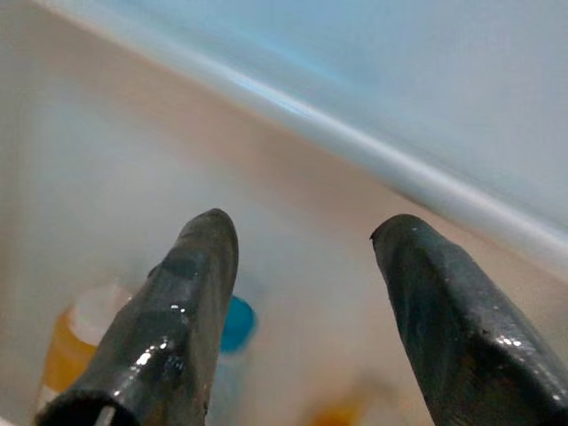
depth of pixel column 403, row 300 8.2 cm, roughly.
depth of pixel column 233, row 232 9.7 cm, roughly.
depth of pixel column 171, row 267 6.7 cm, roughly.
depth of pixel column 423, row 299 7.1 cm, roughly.
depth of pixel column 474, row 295 6.1 cm, roughly.
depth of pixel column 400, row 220 9.1 cm, roughly.
